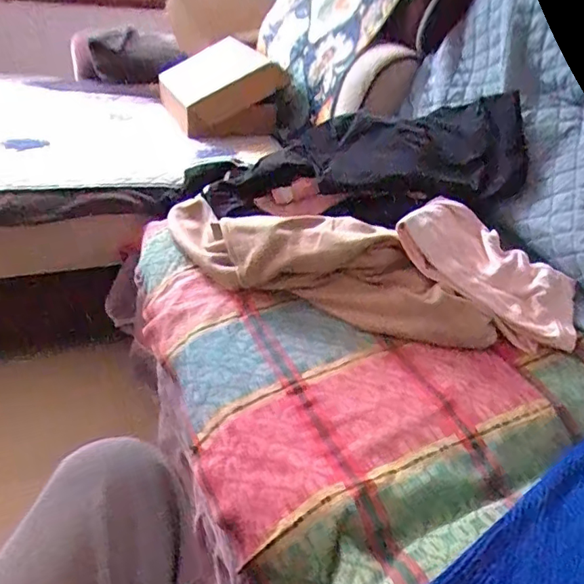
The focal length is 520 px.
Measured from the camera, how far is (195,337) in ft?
2.545

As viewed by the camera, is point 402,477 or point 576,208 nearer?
point 402,477

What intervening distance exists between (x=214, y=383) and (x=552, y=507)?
0.422 meters

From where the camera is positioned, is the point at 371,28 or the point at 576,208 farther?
the point at 371,28

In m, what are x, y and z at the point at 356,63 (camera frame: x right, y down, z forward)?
(0.151, -0.534, 1.217)

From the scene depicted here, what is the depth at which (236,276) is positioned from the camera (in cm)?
80.8

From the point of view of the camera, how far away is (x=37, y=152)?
4.090ft

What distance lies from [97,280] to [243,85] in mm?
626

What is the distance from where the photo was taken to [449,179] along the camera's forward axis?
0.963 metres

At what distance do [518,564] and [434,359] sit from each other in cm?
28.6

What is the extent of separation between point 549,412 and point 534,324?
0.148 meters

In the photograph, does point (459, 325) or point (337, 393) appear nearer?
point (337, 393)

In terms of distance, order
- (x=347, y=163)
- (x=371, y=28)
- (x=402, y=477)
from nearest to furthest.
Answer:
(x=402, y=477) < (x=347, y=163) < (x=371, y=28)

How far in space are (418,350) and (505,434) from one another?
6.00 inches

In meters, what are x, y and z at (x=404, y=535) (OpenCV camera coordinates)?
(0.116, 0.252, 0.540)

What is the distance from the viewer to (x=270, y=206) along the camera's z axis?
100.4 centimetres

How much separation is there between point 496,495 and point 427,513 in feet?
0.289

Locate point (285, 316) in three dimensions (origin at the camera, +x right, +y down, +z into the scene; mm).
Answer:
(-10, 38, 801)

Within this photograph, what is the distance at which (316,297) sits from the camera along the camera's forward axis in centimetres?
81.4

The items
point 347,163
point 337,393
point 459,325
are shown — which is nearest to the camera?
point 337,393

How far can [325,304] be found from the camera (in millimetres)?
804

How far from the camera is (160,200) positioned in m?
1.181

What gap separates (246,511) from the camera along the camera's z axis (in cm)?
57.7
